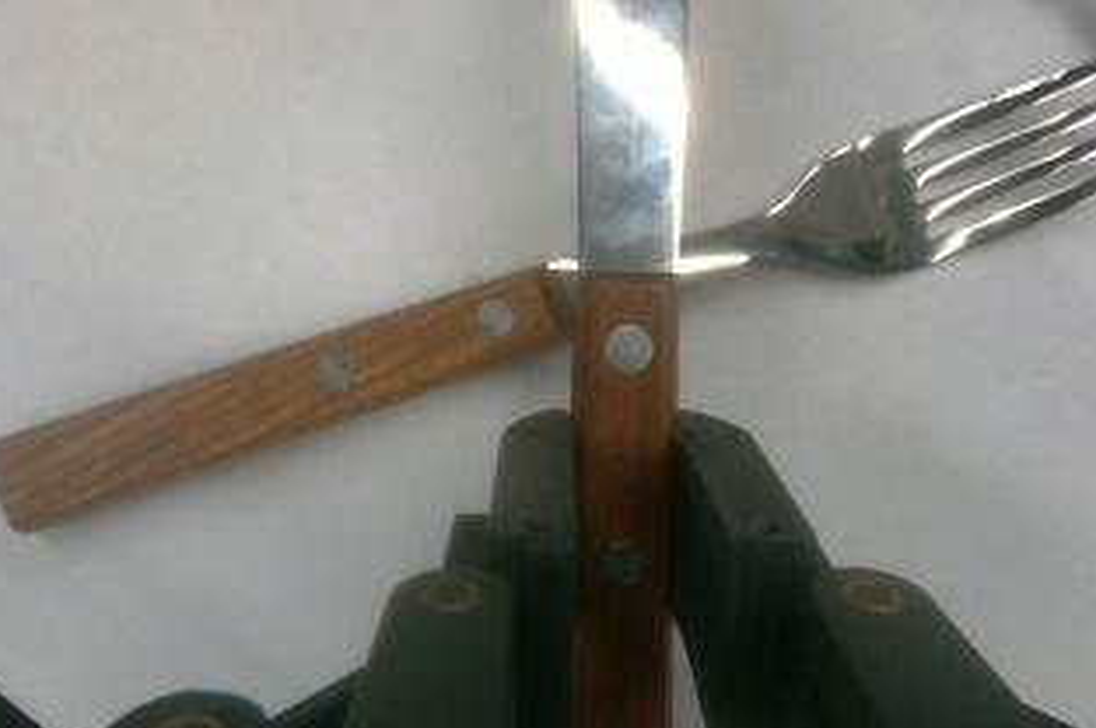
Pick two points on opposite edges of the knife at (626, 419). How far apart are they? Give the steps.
Real span ≈ 1.1 cm
Edge pixels: (576, 418), (674, 421)
Span in the image = √((674 - 576)² + (421 - 418)²) = 98 px
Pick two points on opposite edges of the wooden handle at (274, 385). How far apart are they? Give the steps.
Real span ≈ 1.4 cm
Edge pixels: (264, 354), (291, 437)
Span in the image = √((291 - 264)² + (437 - 354)²) = 87 px
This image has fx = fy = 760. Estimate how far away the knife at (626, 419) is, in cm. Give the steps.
Distance = focal length · real span / span in the image = 760 · 1.1 / 98 = 8.5 cm
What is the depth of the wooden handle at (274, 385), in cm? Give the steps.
Distance = focal length · real span / span in the image = 760 · 1.4 / 87 = 12.2 cm
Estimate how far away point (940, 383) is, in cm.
13.4
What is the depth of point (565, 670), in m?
0.07
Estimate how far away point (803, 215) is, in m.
0.13
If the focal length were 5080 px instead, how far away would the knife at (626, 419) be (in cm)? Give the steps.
Distance = focal length · real span / span in the image = 5080 · 1.1 / 98 = 57.0 cm
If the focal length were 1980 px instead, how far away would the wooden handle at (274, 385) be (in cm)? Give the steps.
Distance = focal length · real span / span in the image = 1980 · 1.4 / 87 = 31.9 cm
